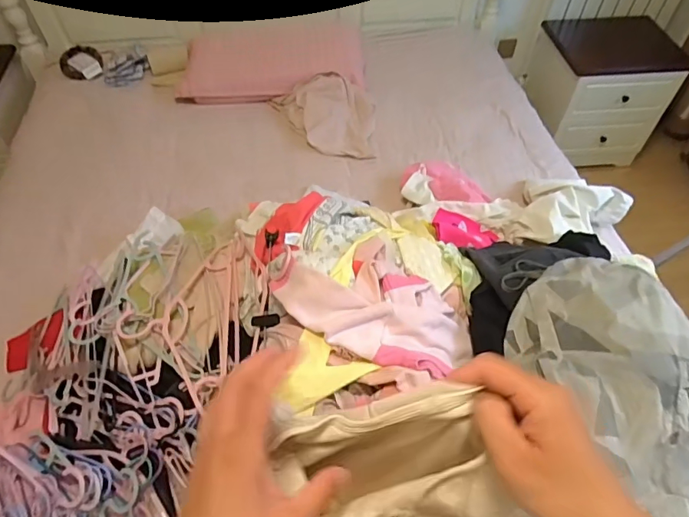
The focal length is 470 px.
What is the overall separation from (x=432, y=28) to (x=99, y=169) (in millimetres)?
1340

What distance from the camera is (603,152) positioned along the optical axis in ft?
6.571

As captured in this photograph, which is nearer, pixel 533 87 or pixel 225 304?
pixel 225 304

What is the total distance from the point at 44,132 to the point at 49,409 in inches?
40.86

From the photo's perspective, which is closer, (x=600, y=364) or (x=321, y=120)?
(x=600, y=364)

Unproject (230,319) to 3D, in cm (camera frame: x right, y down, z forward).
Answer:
(-21.7, 11.6, 90.2)

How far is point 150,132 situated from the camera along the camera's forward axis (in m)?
1.546

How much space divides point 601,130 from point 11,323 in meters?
2.122

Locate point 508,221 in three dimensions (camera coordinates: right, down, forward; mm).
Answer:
(423, -96, 1223)

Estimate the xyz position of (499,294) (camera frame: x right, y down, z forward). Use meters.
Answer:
(0.291, 0.067, 0.892)

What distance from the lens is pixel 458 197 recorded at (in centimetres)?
128.0

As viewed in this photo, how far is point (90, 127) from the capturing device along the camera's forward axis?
5.043ft

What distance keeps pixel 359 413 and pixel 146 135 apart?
56.21 inches

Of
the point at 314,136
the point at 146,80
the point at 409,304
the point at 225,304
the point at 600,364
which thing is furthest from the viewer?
the point at 146,80

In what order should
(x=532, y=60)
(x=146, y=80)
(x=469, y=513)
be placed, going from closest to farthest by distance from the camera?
(x=469, y=513), (x=146, y=80), (x=532, y=60)

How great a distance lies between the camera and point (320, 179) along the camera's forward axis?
4.684 feet

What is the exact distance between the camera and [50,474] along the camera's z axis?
807mm

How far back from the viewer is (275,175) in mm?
1453

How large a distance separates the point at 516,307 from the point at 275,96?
117.3 centimetres

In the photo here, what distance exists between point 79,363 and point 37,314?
14.26 inches

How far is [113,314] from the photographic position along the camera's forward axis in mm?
921

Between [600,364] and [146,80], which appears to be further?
[146,80]

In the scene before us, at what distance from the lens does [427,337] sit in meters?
0.804
